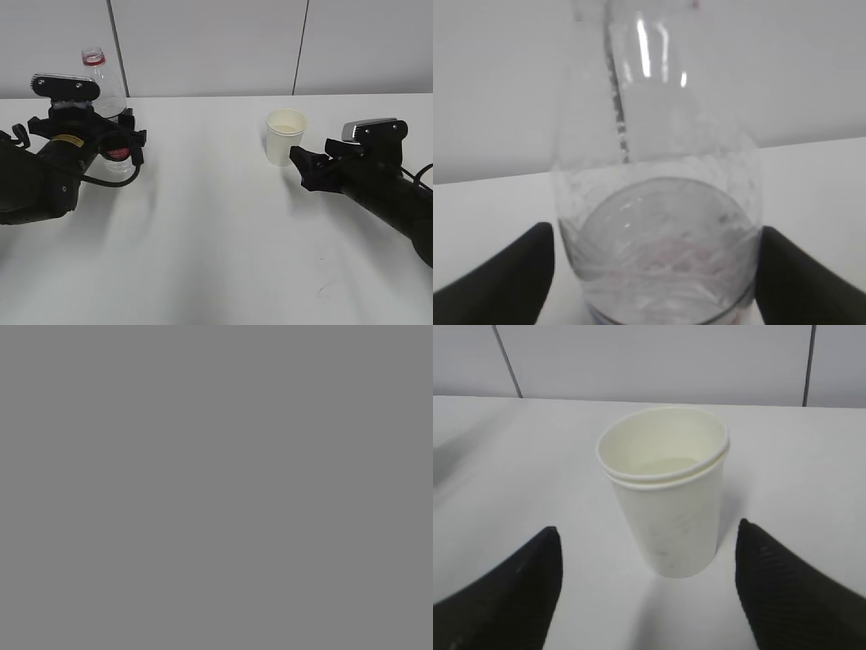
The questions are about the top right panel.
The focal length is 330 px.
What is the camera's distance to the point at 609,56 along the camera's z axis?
13.37 inches

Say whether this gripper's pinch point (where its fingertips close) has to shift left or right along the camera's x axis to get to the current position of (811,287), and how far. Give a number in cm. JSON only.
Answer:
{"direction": "right", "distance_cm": 3.7}

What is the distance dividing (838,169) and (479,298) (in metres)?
0.355

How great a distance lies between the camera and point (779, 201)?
1.013 feet

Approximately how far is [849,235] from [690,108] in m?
0.195

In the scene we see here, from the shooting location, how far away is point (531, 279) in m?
0.098

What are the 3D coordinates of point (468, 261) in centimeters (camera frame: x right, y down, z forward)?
(-15.0, 9.1, 27.8)

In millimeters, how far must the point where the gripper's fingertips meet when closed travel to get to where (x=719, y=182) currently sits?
248

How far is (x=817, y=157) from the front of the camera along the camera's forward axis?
365 millimetres

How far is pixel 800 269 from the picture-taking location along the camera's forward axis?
0.089 meters

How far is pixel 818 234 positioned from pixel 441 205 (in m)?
0.359

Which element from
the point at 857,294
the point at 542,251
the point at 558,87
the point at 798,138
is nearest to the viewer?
the point at 857,294

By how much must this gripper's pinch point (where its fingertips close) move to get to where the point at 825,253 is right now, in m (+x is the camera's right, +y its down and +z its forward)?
(0.131, 0.046, 0.134)

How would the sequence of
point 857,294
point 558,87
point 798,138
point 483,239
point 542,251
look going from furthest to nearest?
point 798,138
point 558,87
point 483,239
point 542,251
point 857,294

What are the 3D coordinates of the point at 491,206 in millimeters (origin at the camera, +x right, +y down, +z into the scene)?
(-160, 55, 339)

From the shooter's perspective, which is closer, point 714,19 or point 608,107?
point 714,19

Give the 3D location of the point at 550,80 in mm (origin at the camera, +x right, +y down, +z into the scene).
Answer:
(-102, -73, 344)

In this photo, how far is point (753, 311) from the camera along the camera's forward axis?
22.0cm

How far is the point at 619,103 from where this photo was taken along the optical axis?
371mm

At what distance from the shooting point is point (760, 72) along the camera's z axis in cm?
35.6

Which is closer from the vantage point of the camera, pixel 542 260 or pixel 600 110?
pixel 542 260

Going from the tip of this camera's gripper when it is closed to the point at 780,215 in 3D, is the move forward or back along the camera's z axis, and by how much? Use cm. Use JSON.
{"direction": "forward", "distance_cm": 17.3}

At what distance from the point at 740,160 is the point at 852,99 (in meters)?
0.147

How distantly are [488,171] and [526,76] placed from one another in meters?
0.136

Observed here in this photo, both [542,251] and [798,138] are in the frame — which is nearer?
[542,251]

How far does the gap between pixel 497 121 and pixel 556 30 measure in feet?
0.403

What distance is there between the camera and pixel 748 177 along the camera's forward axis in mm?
356
